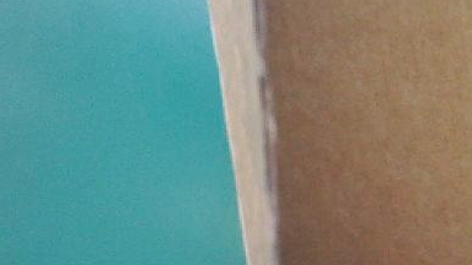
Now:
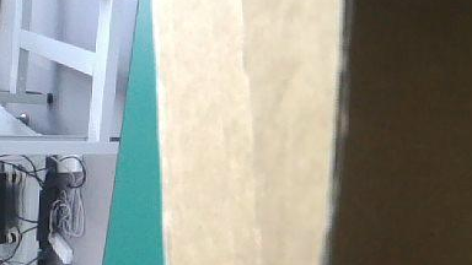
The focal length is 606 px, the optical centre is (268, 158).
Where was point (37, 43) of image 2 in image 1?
out of view
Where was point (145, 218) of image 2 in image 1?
[94, 119]
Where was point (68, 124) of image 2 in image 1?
out of view
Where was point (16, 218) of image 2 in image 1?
out of view
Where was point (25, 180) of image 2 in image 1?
out of view
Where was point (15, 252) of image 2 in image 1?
out of view
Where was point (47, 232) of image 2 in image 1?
out of view
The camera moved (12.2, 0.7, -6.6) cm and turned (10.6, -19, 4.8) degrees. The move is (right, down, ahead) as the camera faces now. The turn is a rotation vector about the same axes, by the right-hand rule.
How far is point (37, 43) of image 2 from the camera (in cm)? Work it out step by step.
In image 1: out of view, so can't triangulate
Estimated depth ≈ 174.1 cm
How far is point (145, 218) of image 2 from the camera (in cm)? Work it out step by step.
In image 1: (94, 119)
Lens distortion: small
With the camera's turn undone = (94, 119) rotated by (-10.6, 19, -4.8) degrees = (302, 238)
Shift in x = 302 − 145 = 157 px
Pixels from centre = 302 − 268 = 34 px
Depth = (focal length × move right − pixels from centre × move ahead) ÷ shift = (606 × 12.2 − 34 × (-6.6)) ÷ 157 = (7393.2 − (-224.4)) ÷ 157 = 7617.6 ÷ 157 = 48.5 cm
